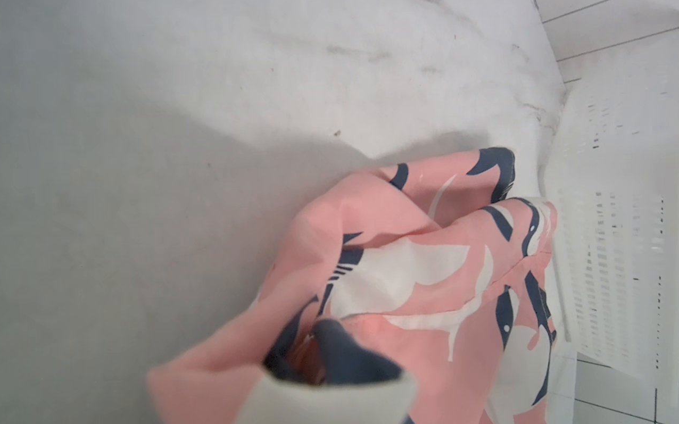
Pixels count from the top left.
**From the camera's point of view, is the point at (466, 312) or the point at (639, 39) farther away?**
point at (639, 39)

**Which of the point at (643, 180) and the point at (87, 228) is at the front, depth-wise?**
point at (87, 228)

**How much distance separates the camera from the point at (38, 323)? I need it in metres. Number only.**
0.068

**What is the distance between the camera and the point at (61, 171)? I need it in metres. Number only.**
0.072

